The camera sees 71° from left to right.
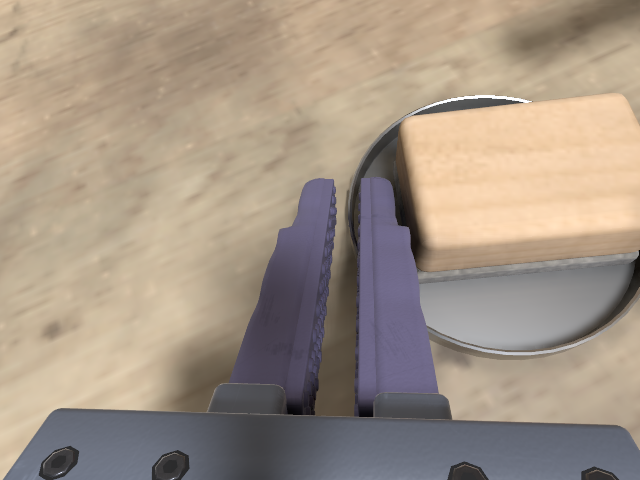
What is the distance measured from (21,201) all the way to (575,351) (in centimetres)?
22.7

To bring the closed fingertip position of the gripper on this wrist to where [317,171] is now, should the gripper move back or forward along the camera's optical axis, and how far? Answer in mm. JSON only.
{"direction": "forward", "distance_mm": 21}

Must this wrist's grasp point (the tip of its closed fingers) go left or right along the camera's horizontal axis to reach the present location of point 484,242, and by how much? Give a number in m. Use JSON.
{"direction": "right", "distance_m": 0.037}

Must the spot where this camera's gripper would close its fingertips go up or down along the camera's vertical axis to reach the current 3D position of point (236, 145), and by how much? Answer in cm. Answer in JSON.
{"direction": "up", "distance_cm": 2.6}

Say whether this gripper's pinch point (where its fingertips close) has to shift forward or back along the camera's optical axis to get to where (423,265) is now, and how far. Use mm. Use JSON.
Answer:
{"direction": "back", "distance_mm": 24}

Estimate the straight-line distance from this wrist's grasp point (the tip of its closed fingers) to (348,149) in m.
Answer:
0.033

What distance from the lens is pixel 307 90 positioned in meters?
0.208

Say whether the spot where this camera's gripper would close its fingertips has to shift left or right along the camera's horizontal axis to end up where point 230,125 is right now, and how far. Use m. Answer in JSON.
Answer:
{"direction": "left", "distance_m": 0.051}

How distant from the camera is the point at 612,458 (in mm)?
55

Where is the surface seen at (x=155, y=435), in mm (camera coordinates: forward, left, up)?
(61, 23, -27)

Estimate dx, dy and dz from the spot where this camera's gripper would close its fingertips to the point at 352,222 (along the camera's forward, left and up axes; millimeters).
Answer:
(-3, -1, -9)

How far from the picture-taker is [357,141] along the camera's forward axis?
7.58 inches

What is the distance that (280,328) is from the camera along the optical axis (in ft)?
0.305

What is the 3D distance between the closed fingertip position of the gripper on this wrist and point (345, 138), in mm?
39

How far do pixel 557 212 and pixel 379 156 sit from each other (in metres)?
0.077

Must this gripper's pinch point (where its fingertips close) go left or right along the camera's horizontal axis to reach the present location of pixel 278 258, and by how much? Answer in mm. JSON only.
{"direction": "left", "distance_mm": 21}

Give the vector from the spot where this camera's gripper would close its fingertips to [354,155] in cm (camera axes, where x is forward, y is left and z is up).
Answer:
(2.2, -0.4, 2.0)

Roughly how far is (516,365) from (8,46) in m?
0.291

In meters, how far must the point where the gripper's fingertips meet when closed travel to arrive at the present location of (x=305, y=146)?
0.040

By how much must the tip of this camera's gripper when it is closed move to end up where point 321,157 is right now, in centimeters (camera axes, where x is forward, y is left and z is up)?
(2.4, 1.0, 2.0)
